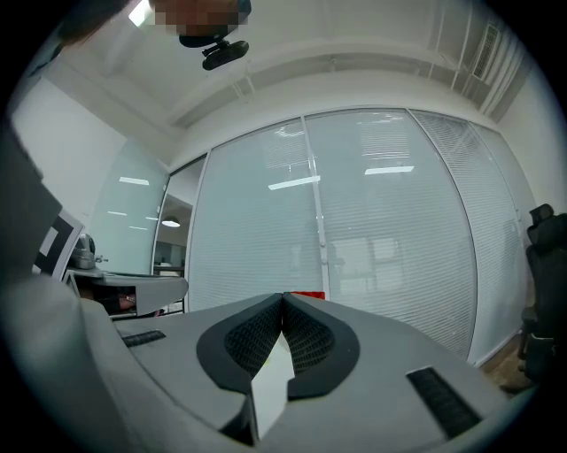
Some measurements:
> Where along the depth axis is the point at (233, 138), counting from the camera, in millimetres? Number only.
1229
> what's the gap in depth from the point at (264, 333) to the point at (391, 262)
In millimetres, please. Number only.
500
> Where along the depth axis is the point at (336, 291), counting from the camera, in millimetres? Number only.
626
